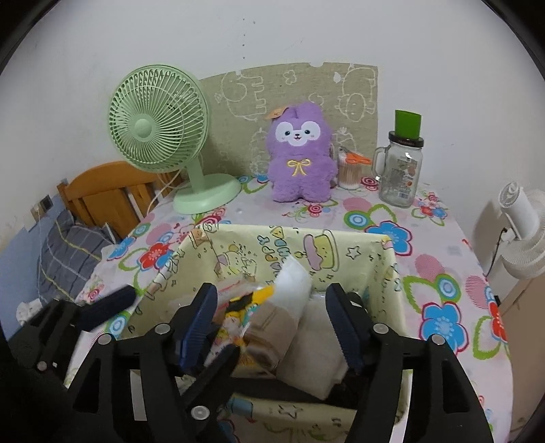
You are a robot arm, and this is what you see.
**Question:** Tell me how far into the scene the spot at <193, 312> sits, measured from the camera. [millimetres] Answer in a sentence.
**Answer:** Seen from the camera, the spot at <193, 312> lies at a depth of 85 mm.

**Question:** farther from camera: the yellow cartoon-print fabric basket at <341, 248> than the white wrapped pack at <292, 286>? Write 1 for yes and 0 for no.
**Answer:** 1

**Question:** Hey, which is nearer the camera, the green desk fan at <159, 130> or the spot at <256, 205>? Answer in a sentence.
**Answer:** The green desk fan at <159, 130> and the spot at <256, 205> differ in depth, and the closer of them is the green desk fan at <159, 130>.

**Question:** distance camera the purple plush at <299, 156>
[millimetres] Answer in a sentence.
**Answer:** The distance from the camera to the purple plush at <299, 156> is 374 mm.

**Question:** How far is the green lid at <407, 124> from where the picture was taken (millimetres)? Answer in a sentence.
**Answer:** In camera coordinates, the green lid at <407, 124> has a depth of 271 mm.

**Question:** Estimate depth: the spot at <285, 284>. [millimetres] Answer in a sentence.
**Answer:** The camera is separated from the spot at <285, 284> by 151 mm.

**Question:** I'd like the distance from the camera to the spot at <337, 292>. [millimetres] Answer in a sentence.
**Answer:** Along the camera's viewing axis, the spot at <337, 292> is 98 mm out.

